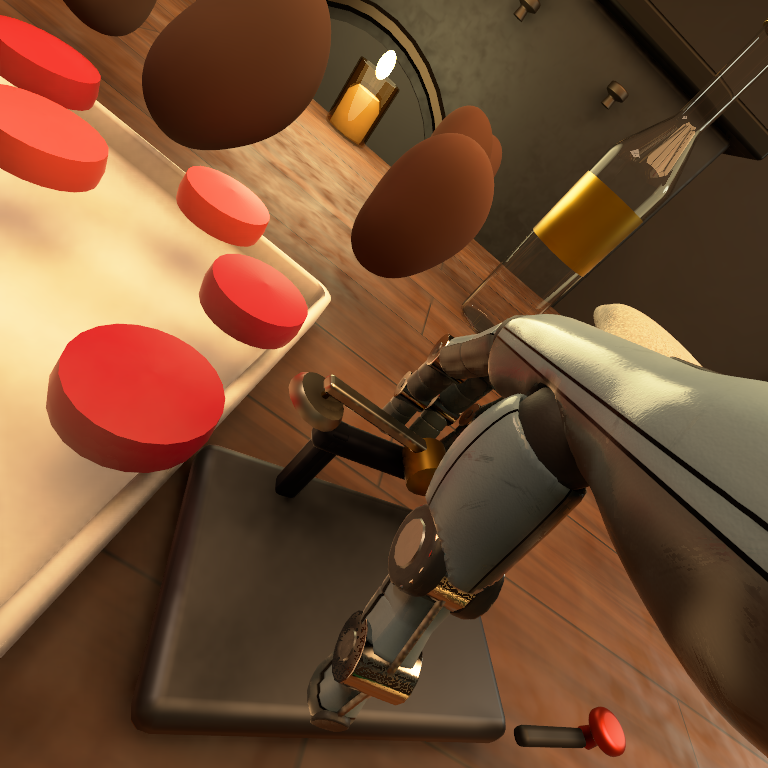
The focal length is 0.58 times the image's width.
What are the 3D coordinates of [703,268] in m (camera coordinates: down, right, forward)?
(-0.477, 1.319, 1.907)

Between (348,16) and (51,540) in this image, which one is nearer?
(51,540)

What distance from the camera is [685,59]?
1005 mm

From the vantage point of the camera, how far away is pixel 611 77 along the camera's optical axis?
1080 millimetres

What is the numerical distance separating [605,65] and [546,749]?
1313 mm

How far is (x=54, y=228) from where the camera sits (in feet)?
0.934

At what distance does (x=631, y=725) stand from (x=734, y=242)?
6.901 ft

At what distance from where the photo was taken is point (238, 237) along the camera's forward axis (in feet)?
0.966

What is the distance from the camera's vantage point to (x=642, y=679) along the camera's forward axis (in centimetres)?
37.0

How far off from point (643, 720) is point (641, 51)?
4.228 feet

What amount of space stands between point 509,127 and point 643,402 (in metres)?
1.301

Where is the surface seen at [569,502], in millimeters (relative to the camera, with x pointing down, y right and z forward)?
(26, 41, 103)

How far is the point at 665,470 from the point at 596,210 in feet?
1.904

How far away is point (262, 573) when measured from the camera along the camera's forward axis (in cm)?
20.3

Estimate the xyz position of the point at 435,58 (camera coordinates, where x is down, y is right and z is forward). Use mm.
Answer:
(-793, 125, 1125)

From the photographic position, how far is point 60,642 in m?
0.167

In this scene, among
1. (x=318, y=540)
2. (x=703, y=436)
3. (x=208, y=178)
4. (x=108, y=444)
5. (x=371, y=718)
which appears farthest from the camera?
(x=208, y=178)

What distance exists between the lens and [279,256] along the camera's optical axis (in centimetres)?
38.5

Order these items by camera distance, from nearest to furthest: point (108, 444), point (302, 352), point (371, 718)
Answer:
point (108, 444)
point (371, 718)
point (302, 352)

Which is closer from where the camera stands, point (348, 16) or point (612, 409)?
point (612, 409)

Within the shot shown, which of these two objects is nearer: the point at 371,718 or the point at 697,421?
the point at 697,421

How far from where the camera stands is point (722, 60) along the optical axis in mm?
1572

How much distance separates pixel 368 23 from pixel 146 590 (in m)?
1.330
